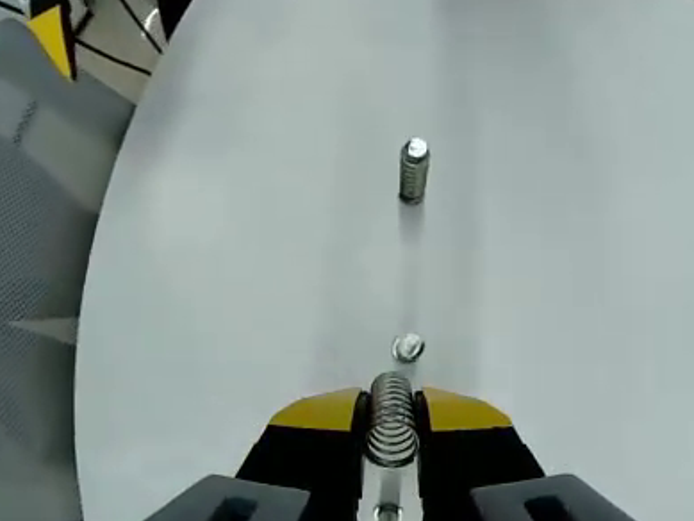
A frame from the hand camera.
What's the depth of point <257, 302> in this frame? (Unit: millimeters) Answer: 232 mm
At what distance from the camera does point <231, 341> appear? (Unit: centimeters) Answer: 22.7 cm
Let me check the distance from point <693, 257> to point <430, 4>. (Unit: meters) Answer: 0.323 m
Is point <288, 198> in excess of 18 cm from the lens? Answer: Yes
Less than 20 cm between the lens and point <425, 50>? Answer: No
